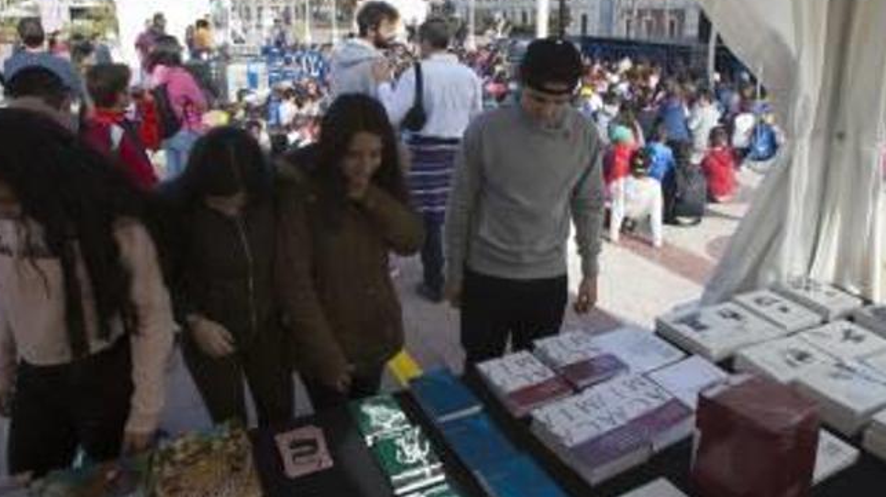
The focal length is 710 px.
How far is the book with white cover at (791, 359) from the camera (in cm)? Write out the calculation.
Endpoints: (732, 366), (837, 360)
True size ≈ 30.8 cm
Size in pixels = √((837 - 732)² + (366 - 360)²) = 105 px
Distance from the camera = focal length · true size / size in pixels = 710 · 30.8 / 105 = 208.3 cm
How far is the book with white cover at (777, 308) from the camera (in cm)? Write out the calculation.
Endpoints: (732, 299), (822, 320)
True size ≈ 31.4 cm
Size in pixels = √((822 - 732)² + (320 - 299)²) = 92 px
Distance from the camera = focal length · true size / size in pixels = 710 · 31.4 / 92 = 242.3 cm
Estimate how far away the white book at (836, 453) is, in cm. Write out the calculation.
Endpoints: (824, 428), (824, 481)
True size ≈ 12.3 cm
Size in pixels = 481 - 428 = 53 px
Distance from the camera = focal length · true size / size in pixels = 710 · 12.3 / 53 = 164.8 cm
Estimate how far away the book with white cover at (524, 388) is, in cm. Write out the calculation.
Endpoints: (476, 365), (572, 392)
True size ≈ 27.4 cm
Size in pixels = √((572 - 476)² + (392 - 365)²) = 100 px
Distance from the camera = focal length · true size / size in pixels = 710 · 27.4 / 100 = 194.5 cm
